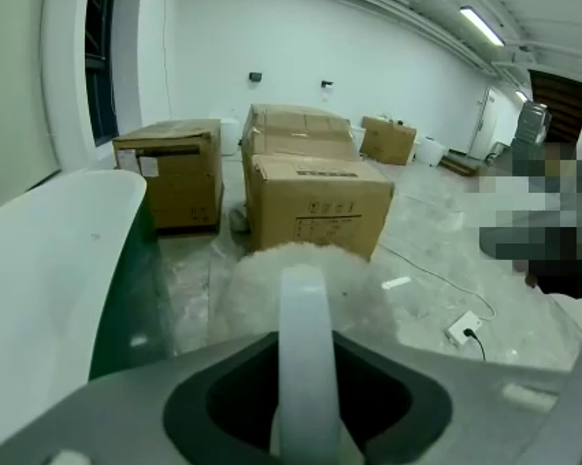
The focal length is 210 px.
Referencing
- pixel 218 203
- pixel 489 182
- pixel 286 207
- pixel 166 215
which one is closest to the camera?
pixel 286 207

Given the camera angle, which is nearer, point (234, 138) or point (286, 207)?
point (286, 207)

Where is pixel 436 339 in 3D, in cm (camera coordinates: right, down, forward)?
(57.5, 43.1, 66.8)

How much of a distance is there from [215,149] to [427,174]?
3.21 metres

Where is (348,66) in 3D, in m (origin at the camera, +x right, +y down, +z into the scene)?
(0.848, -2.517, 2.573)

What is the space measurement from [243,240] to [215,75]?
2.50 m

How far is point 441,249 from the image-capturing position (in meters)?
1.19

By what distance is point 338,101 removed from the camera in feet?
9.46

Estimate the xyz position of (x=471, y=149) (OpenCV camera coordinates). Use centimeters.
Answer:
(456.7, -212.0, 403.3)

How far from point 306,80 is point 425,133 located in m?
2.70

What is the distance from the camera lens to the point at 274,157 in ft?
2.75

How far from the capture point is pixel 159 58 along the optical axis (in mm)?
1434

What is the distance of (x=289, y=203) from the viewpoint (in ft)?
2.31

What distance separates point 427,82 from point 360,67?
4.915 feet

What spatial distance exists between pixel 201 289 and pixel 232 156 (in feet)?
6.68

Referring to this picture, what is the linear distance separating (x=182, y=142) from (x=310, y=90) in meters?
2.66

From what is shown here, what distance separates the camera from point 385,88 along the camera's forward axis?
2.87m

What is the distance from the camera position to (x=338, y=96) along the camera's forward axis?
111.38 inches

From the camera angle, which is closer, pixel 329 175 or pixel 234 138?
pixel 329 175

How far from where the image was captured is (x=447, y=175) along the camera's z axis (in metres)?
3.08

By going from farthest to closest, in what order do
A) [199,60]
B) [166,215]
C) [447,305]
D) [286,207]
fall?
[199,60] → [166,215] → [447,305] → [286,207]

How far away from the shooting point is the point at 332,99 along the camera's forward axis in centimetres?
283.5
